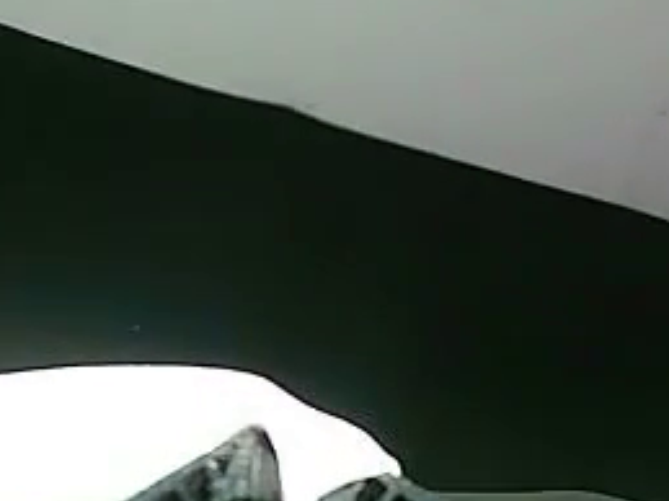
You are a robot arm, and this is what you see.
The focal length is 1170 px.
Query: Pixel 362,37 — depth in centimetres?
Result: 40.7 centimeters
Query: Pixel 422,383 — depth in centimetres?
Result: 40.7 centimeters
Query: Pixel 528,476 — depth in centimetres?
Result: 40.3 centimeters
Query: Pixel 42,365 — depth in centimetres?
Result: 36.6 centimeters
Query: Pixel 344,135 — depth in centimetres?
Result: 45.0 centimeters
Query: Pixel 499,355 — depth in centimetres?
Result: 42.3 centimeters
